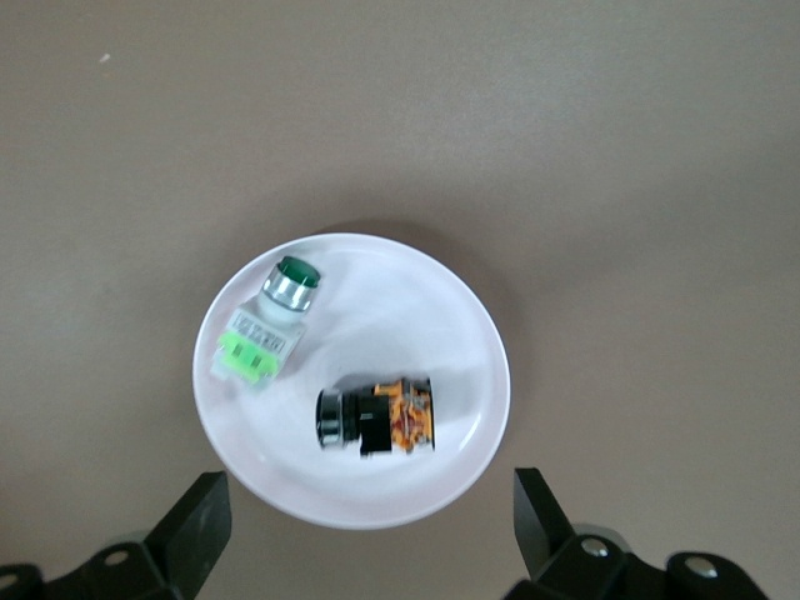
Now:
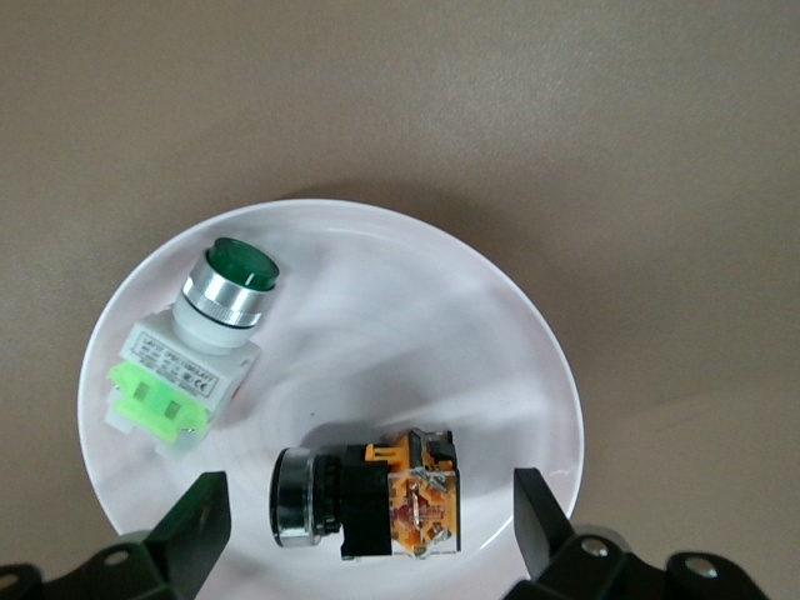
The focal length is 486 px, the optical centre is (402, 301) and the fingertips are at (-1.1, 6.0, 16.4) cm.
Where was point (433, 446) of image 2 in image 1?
[417, 385]
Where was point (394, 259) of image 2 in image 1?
[392, 269]
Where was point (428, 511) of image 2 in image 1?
[413, 424]
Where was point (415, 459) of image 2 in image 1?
[405, 392]
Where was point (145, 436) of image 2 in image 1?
[236, 382]
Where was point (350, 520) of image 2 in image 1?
[366, 430]
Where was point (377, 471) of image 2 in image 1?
[382, 401]
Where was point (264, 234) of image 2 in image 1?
[310, 252]
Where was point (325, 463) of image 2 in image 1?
[349, 397]
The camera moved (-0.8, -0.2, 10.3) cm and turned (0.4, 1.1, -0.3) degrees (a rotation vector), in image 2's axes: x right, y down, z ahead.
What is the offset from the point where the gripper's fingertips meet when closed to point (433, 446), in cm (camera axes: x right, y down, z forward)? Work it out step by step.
In image 1: (417, 385)
Lens distortion: small
Without the rotation = (417, 385) rotated by (-0.4, -1.1, 0.3) degrees = (407, 389)
Disparity in y = 389 − 446 = -57 px
Pixels from centre = 389 − 301 = 88 px
Depth = (focal length × move down − pixels from centre × move ahead) ÷ disparity = (486 × (-0.2) − 88 × 10.3) ÷ (-57) = (-97.2 − 906.4) ÷ (-57) = -1003.6 ÷ (-57) = 17.6 cm
Right of the camera = (x − centre x) × depth ÷ focal length = (433 − 402) × 17.6 ÷ 486 = 1.1 cm
Down from the camera = (y − centre y) × depth ÷ focal length = (446 − 301) × 17.6 ÷ 486 = 5.3 cm
Offset = (right, down, depth) − fingertips = (1.1, 5.3, 17.6) − (-1.1, 6.0, 16.4) = (2.2, -0.7, 1.2) cm
Would the fingertips close on that exact spot? maybe
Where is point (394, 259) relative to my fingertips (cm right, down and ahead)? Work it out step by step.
In image 1: (392, 269)
Lens distortion: small, but the shift is too small to rely on once the turn is undone
Depth by eye ≈ 16.9 cm
Right of the camera = (x − centre x) × depth ÷ focal length = (394 − 402) × 16.9 ÷ 486 = -0.3 cm
Down from the camera = (y − centre y) × depth ÷ focal length = (259 − 301) × 16.9 ÷ 486 = -1.5 cm
Offset = (right, down, depth) − fingertips = (-0.3, -1.5, 16.9) − (-1.1, 6.0, 16.4) = (0.8, -7.5, 0.5) cm
Would the fingertips close on that exact spot? no
